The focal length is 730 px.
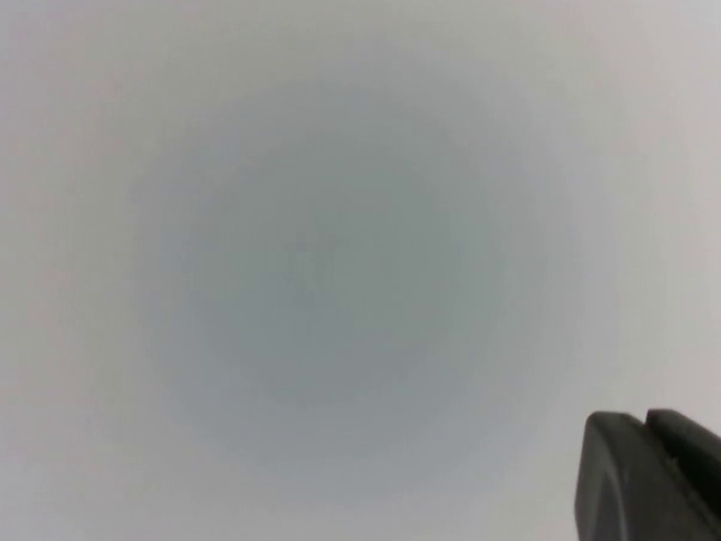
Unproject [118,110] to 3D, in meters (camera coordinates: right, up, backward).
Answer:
(-0.092, 0.061, -0.279)

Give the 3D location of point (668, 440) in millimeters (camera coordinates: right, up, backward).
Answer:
(41, -23, -98)

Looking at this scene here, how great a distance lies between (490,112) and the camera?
0.29 meters

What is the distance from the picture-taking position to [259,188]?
11.19 inches

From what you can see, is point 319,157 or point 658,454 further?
point 319,157

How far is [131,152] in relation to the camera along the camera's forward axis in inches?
11.05

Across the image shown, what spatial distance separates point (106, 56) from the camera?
276 mm

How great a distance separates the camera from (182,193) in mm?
283

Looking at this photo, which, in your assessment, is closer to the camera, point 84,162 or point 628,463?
point 628,463

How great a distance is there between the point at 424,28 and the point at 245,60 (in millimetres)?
69

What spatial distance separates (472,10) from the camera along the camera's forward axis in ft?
0.92

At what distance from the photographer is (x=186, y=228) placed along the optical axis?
28.4cm

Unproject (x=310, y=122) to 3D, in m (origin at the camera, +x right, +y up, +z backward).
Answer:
(-0.019, 0.057, -0.283)

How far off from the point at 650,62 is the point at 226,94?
0.535ft

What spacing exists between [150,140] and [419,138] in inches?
4.08

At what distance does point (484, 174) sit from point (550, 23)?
6.1 centimetres

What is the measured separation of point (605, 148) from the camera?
29.0 cm

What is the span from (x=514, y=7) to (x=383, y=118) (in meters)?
0.06

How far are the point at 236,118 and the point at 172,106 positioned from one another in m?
0.03

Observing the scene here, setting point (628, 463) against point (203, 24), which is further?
point (203, 24)

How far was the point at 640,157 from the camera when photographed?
291mm
